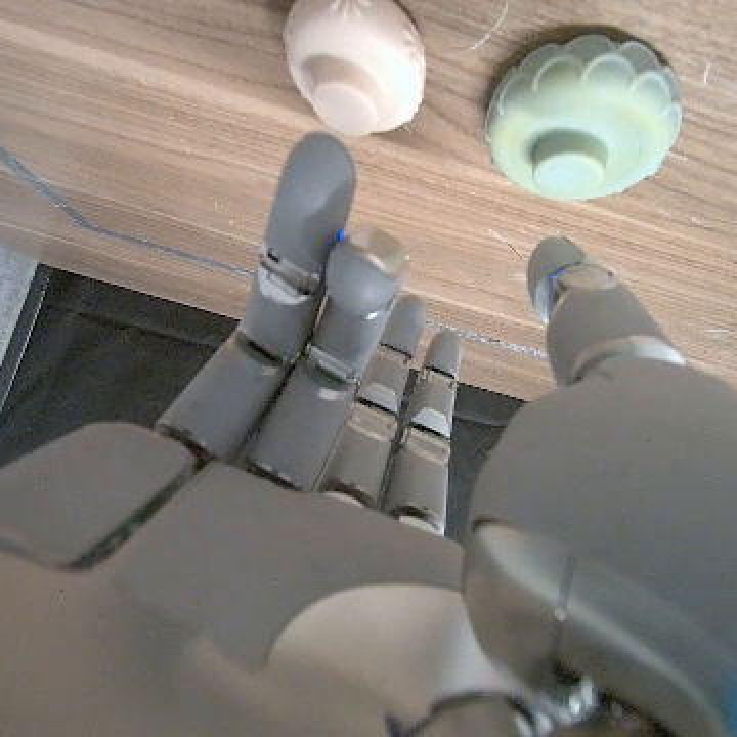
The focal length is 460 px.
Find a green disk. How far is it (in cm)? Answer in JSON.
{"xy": [582, 107], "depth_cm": 14.6}
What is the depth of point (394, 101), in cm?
15.8
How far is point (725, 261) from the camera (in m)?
0.236
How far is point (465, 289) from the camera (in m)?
0.358
